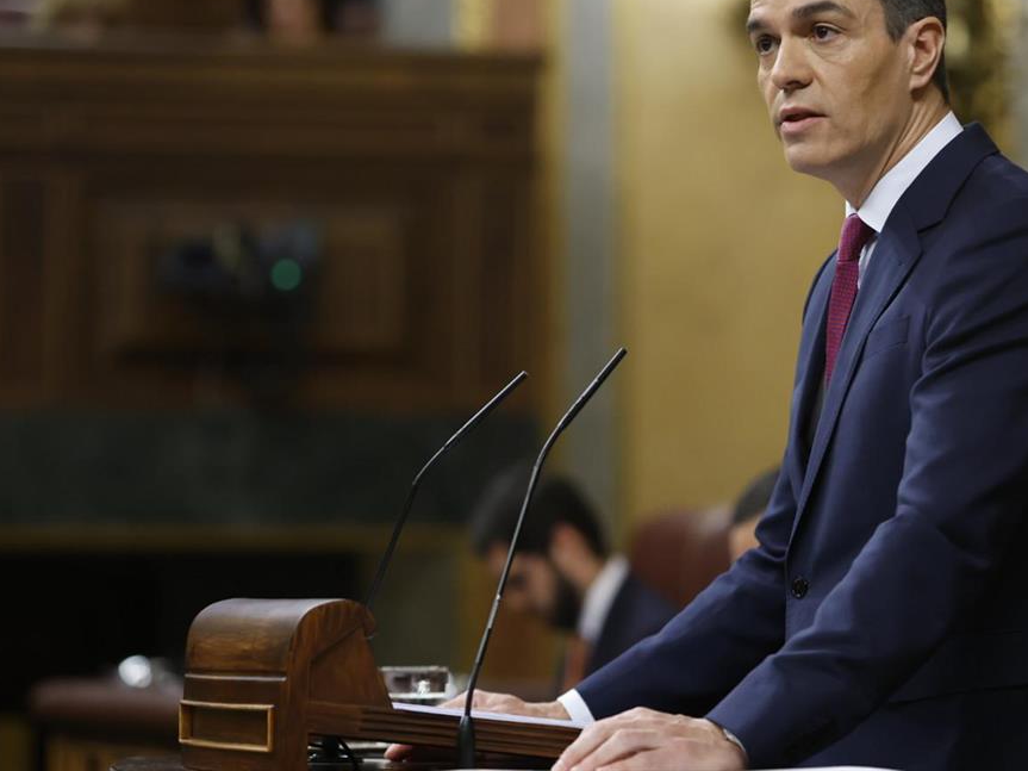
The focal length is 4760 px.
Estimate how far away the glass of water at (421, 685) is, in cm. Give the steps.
Edges: (384, 684), (453, 684)
Real size ≈ 6.9 cm
Apparent size = 453 - 384 = 69 px
Depth = focal length · real size / apparent size = 4760 · 6.9 / 69 = 476.0 cm
